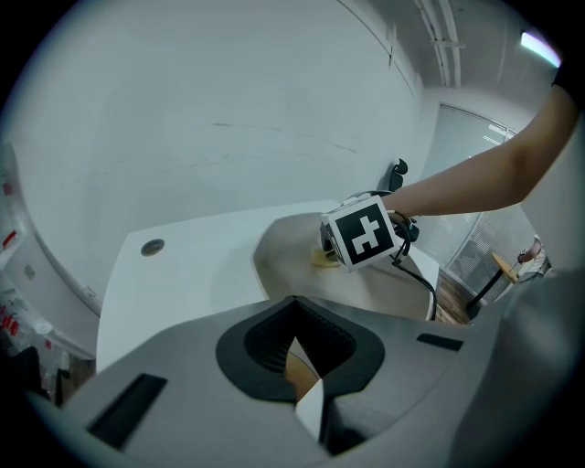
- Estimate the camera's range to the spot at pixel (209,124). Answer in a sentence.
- The spot at pixel (209,124) sits 17.0 in from the camera.
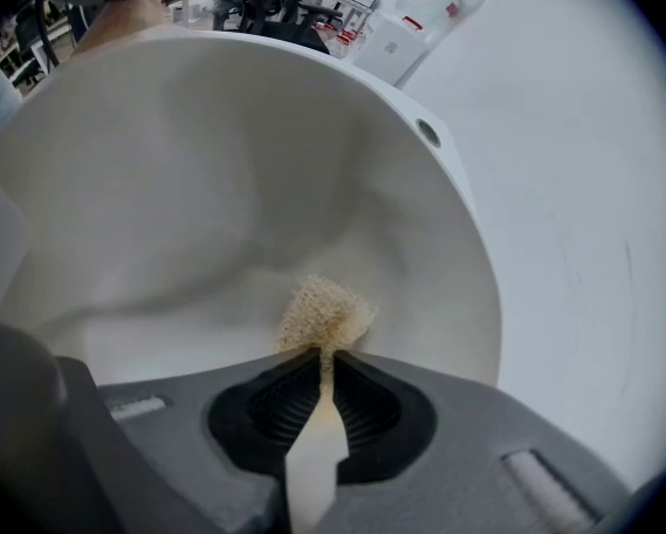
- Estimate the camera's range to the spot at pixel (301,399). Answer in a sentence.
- The spot at pixel (301,399) sits 3.3 in from the camera.
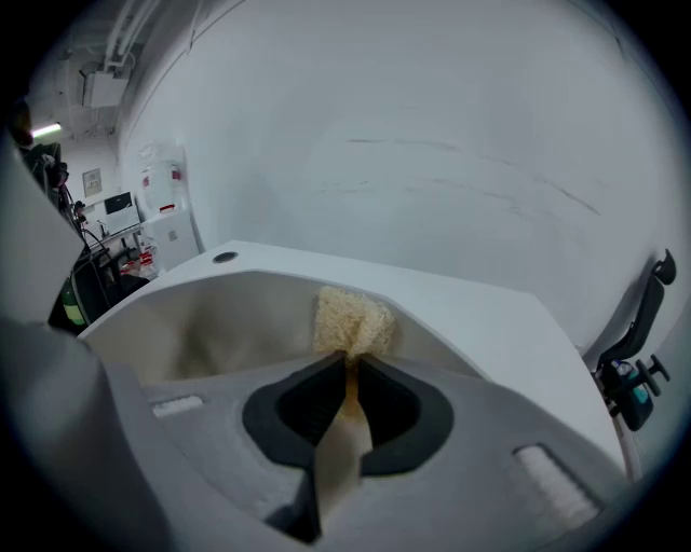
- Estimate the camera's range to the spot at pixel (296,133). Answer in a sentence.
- The spot at pixel (296,133) sits 19.1 in from the camera.
